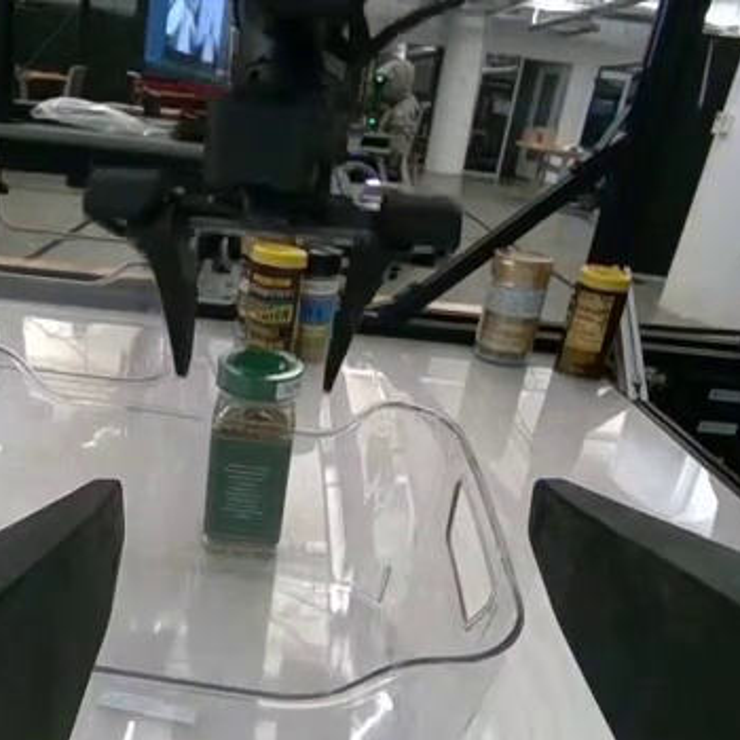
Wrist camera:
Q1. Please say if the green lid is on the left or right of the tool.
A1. left

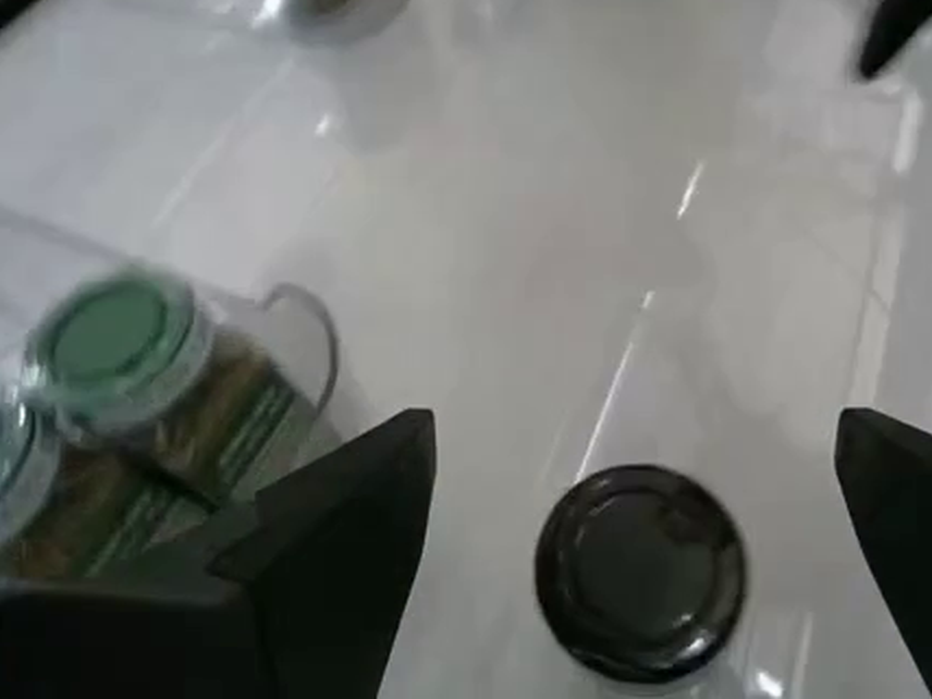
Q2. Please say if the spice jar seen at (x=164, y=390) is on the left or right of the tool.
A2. left

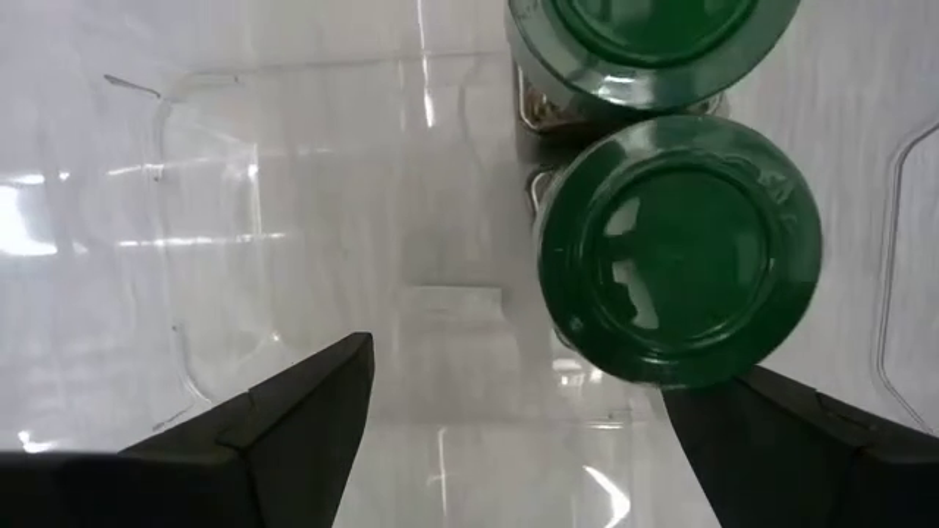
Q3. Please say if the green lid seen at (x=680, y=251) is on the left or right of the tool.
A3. right

